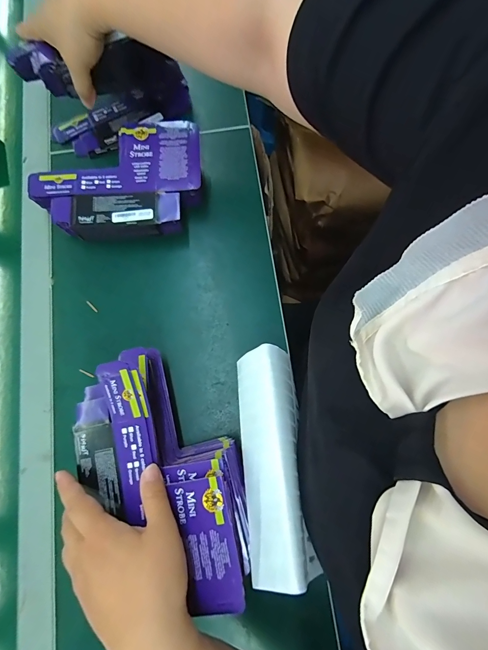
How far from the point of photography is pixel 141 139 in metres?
0.409

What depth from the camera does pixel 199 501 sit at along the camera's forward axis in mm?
267

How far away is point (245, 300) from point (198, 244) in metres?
0.102

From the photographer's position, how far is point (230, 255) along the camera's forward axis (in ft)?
1.402

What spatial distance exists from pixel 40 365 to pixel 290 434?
32.5 cm

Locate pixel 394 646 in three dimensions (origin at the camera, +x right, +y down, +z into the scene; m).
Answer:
(0.091, 0.194, 0.186)

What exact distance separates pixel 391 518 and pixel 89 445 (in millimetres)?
257

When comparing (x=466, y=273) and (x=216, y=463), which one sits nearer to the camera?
(x=466, y=273)

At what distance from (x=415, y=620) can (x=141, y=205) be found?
443mm

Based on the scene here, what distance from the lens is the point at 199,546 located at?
260 mm

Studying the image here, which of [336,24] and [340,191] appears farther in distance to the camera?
[340,191]

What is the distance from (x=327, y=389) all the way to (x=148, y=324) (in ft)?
0.815

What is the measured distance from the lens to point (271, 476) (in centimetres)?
28.0

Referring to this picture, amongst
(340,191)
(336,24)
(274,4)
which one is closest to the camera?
(336,24)

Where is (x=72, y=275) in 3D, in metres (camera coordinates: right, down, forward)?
(-0.230, -0.066, 0.417)

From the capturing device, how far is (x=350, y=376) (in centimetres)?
25.0

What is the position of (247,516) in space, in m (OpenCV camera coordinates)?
(0.003, 0.180, 0.289)

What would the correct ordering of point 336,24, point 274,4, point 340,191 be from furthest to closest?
point 340,191 > point 274,4 > point 336,24

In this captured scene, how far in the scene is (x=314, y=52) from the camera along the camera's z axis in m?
0.227

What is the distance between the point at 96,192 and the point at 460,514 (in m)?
0.464

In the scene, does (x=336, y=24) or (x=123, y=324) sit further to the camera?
(x=123, y=324)

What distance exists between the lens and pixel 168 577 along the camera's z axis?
0.221 meters

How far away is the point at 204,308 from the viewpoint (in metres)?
0.409
